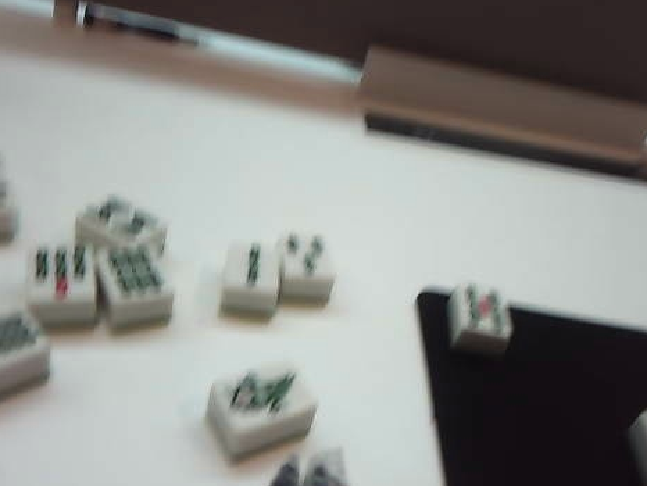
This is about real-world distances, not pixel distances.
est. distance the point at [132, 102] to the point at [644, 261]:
48 cm
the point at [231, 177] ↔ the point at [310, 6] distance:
28 cm
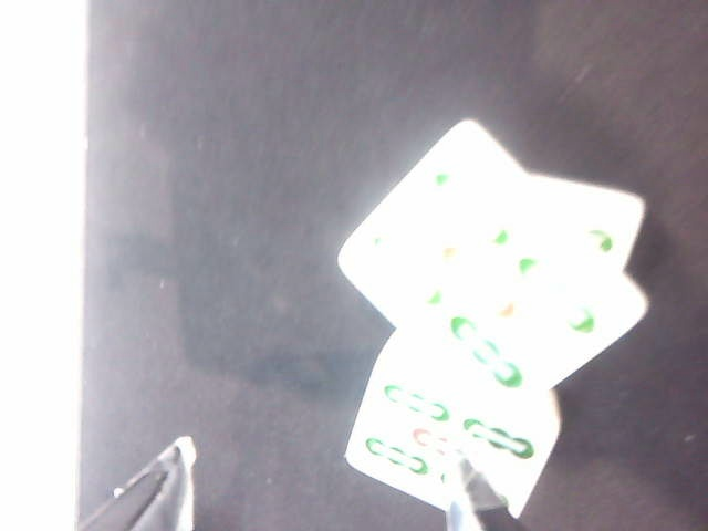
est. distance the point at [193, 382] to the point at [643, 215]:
14 cm
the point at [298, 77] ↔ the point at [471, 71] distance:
5 cm
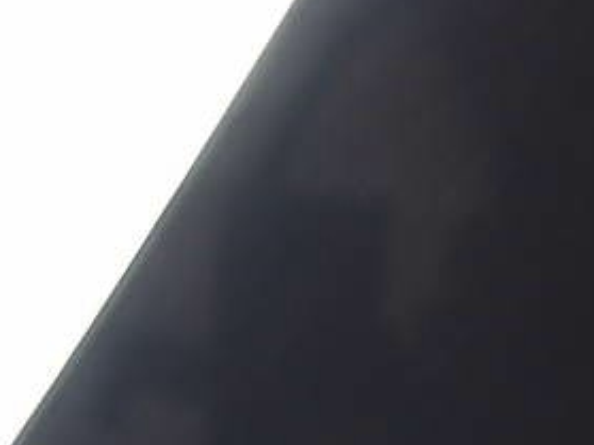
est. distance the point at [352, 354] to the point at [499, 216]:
3 cm
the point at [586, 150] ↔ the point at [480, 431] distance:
5 cm
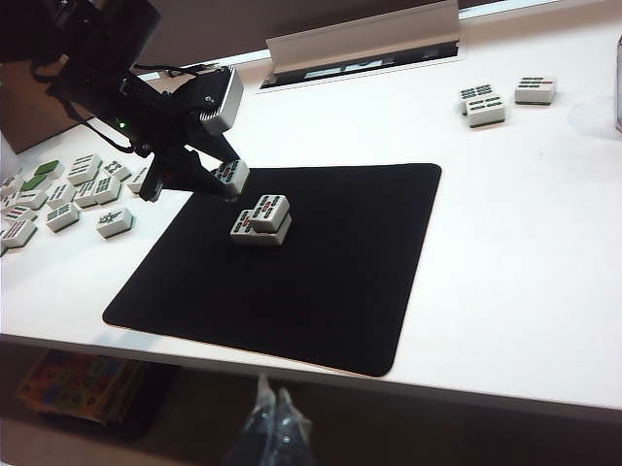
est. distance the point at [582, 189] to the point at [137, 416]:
132 cm
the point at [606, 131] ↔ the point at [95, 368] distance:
137 cm
